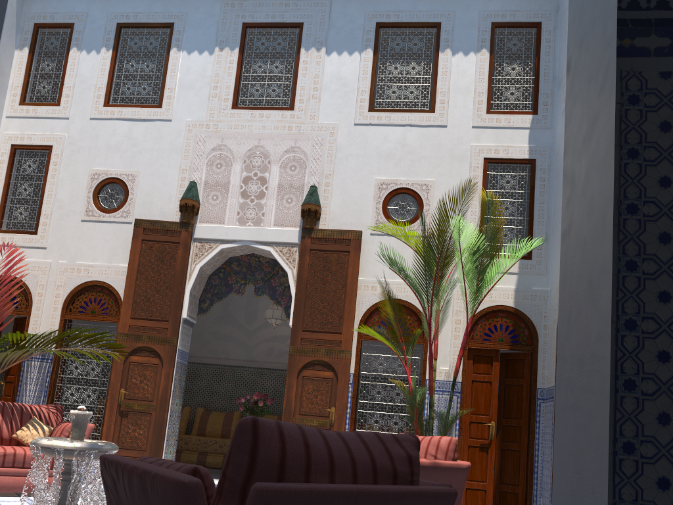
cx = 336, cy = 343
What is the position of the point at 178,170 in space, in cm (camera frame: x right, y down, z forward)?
(-159, -173, 577)

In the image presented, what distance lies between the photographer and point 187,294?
5.54 metres

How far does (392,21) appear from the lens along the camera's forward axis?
18.9 ft

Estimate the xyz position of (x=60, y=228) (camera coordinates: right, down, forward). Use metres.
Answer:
(-2.80, -1.16, 5.83)

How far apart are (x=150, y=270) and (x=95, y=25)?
2885mm

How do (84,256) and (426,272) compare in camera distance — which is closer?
(426,272)

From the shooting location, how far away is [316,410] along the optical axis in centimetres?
516

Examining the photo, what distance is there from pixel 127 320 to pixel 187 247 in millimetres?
897

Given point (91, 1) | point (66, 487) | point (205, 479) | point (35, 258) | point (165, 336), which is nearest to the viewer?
point (205, 479)

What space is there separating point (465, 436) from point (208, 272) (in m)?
2.95

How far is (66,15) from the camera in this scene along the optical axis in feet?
20.4

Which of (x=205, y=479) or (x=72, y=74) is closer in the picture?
(x=205, y=479)

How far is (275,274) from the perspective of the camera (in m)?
5.77

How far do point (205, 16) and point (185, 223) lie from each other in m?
2.31

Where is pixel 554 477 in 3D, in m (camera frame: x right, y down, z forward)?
(0.20, 0.12, 0.53)

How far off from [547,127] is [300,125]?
235 centimetres

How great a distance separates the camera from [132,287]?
18.1 feet

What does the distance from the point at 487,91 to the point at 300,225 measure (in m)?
2.21

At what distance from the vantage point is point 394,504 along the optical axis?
1.32 metres

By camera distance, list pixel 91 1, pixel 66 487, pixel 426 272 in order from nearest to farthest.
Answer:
pixel 66 487, pixel 426 272, pixel 91 1

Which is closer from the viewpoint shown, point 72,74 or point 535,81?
point 535,81

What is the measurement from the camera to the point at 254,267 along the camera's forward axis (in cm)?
580

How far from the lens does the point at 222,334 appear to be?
7.86m
